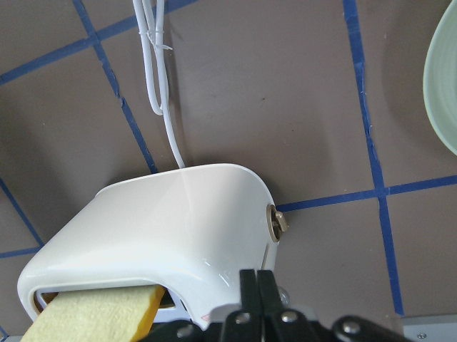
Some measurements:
Let me know the depth of the small knob at pixel (280, 220). Measure in mm. Reply in plain English.
=> 343 mm from the camera.
From the wrist camera view, is the small knob at pixel (280, 220) on the gripper's left side? Yes or no?
=> no
